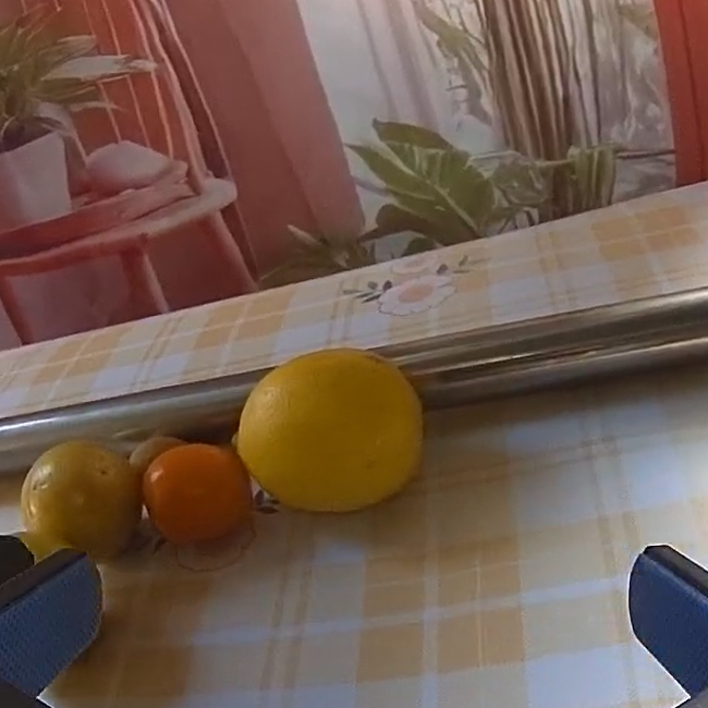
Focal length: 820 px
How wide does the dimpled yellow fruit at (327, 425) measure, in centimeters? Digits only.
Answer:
6.1
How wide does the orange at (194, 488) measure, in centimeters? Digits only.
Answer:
3.8
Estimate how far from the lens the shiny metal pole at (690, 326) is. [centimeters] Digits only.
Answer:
27.7
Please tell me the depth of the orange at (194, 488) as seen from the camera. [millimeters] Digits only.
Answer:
277
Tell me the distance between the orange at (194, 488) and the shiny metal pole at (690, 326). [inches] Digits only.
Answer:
7.3
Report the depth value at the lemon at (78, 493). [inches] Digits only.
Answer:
10.7
